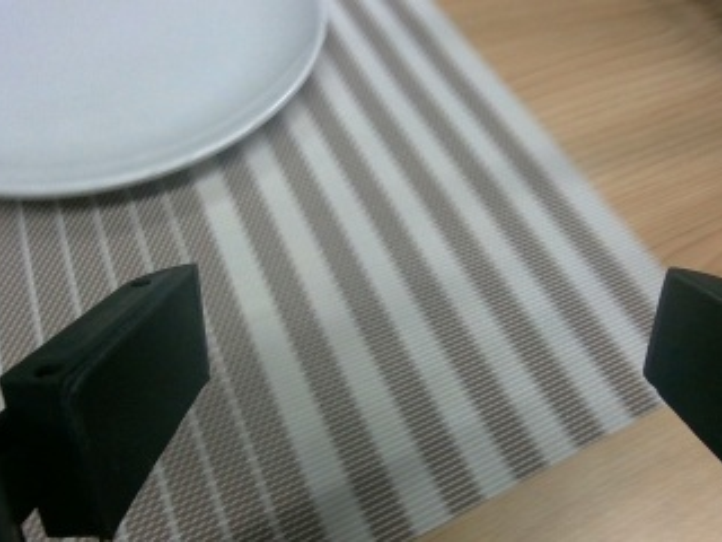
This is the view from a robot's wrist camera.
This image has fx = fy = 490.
how about pixel [402, 35], is it farther than 60cm from the camera
(1) Yes
(2) No

2

Quick one: depth of pixel [380, 251]?
(1) 10.0cm
(2) 18.5cm

2

Ranking pixel [432, 35] and pixel [544, 371] by distance from the camera, which comes out farther?
(1) pixel [544, 371]
(2) pixel [432, 35]

2

From the camera, how far is pixel [247, 357]?
(1) 53.9cm
(2) 16.3cm
(3) 98.0cm
(4) 29.6cm

2

From the camera, how far is pixel [265, 91]?
(1) 10.6cm
(2) 40.5cm
(3) 20.8cm
(4) 5.5cm

3

does pixel [247, 477] sit further than 20cm away from the lens
(1) Yes
(2) No

2

